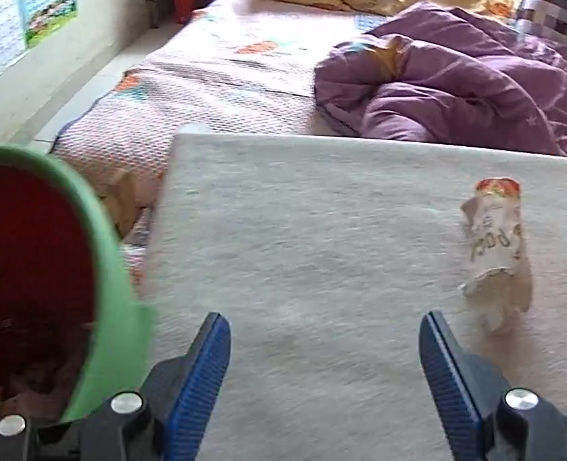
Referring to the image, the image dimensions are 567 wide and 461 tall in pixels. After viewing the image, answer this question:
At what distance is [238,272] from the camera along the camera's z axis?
9.75 inches

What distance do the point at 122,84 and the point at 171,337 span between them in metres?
0.970

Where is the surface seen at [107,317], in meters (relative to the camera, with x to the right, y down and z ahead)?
(-0.076, 0.037, 0.164)

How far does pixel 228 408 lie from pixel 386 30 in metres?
1.196

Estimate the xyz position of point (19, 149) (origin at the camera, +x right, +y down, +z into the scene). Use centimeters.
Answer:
(-16.5, -4.8, 21.7)

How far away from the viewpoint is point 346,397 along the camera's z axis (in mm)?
200

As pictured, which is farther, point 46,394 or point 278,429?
point 46,394

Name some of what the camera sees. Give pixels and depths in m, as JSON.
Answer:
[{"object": "bin", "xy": [114, 265], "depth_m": 0.185}, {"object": "crumpled white wrapper", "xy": [496, 258], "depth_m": 0.206}]

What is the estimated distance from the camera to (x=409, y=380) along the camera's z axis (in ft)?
0.679

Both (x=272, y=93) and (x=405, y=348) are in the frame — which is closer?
(x=405, y=348)

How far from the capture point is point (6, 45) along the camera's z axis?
1.285 metres

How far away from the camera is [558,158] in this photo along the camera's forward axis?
1.174ft

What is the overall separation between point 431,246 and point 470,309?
0.054 m

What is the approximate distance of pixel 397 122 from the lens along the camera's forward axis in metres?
0.708

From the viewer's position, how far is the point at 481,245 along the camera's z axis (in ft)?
0.716

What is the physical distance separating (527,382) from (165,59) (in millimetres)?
1174

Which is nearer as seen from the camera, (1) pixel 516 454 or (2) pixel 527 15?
(1) pixel 516 454

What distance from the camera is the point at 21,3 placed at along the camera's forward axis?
128.1 cm
